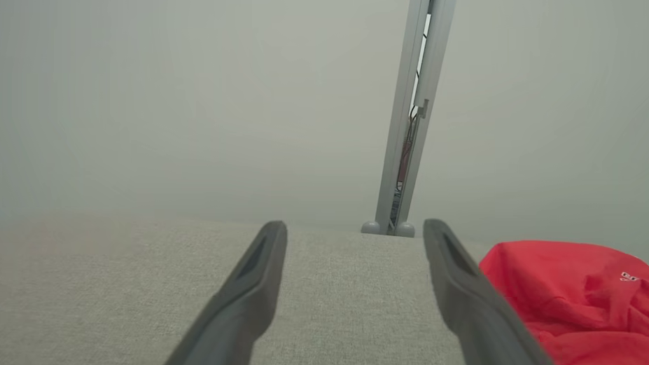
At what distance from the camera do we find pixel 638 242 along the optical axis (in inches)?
26.28

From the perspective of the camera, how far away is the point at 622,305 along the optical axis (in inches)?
7.91

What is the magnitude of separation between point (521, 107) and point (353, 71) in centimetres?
31.1

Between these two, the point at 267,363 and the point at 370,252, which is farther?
the point at 370,252

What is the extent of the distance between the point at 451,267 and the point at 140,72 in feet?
2.266

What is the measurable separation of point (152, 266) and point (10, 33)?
58.8cm

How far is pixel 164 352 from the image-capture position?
238 millimetres

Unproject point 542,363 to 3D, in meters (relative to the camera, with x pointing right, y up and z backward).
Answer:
(0.039, -0.032, -0.055)

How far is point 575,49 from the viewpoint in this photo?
553mm

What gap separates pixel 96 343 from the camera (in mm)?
243

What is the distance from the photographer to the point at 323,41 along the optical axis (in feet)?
1.932

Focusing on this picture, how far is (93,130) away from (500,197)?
80.1 cm

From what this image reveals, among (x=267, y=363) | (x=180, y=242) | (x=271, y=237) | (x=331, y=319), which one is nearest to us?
(x=271, y=237)

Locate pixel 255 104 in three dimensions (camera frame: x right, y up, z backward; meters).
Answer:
(-0.122, 0.138, -0.640)

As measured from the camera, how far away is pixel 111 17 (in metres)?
0.609

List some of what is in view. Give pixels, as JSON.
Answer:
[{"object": "garment", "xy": [612, 331]}]

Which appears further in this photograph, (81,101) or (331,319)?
(81,101)

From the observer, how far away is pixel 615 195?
2.088 ft
